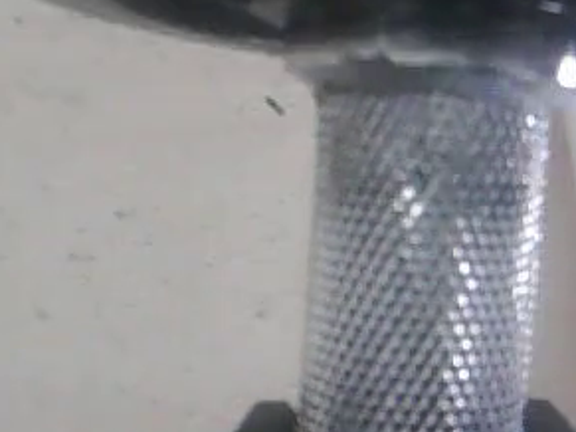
Prompt: Depth of point [262, 159] from the viewer, in cm? Round it. Spell it out.
Response: nineteen centimetres

Prompt: Depth of point [331, 141] from the viewer, in cm? Round it. Spell it out.
Response: ten centimetres

Prompt: Depth of point [187, 70] from the viewer, in cm? Round it. Spell it out.
Response: nineteen centimetres

